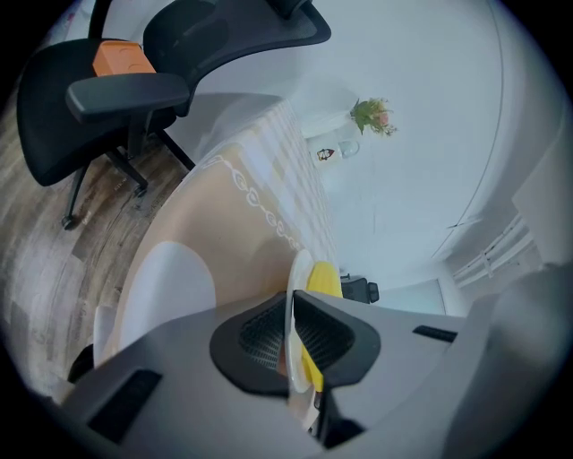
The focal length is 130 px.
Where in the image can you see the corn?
[323, 281]

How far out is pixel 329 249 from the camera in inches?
17.20

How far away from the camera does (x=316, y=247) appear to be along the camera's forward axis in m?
0.284

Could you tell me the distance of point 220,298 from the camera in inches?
2.81

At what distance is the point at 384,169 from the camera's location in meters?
0.698

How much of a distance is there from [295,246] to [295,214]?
5.6 cm

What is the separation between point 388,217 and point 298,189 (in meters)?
1.118

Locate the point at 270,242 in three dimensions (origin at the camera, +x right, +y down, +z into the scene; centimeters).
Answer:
(-1.8, 1.5, 12.8)

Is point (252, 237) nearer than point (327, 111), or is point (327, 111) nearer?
point (252, 237)

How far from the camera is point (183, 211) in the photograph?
2.39 inches

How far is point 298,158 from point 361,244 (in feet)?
4.328

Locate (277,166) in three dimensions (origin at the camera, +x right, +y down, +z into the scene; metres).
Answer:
(-0.017, -0.088, 0.185)

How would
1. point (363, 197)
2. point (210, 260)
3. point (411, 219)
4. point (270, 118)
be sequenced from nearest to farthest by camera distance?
point (210, 260), point (270, 118), point (363, 197), point (411, 219)

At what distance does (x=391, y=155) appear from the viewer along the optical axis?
0.619 meters

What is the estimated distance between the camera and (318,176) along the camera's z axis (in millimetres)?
634

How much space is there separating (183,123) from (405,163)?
1.360m

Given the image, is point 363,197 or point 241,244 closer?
point 241,244

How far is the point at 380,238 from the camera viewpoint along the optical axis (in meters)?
1.247
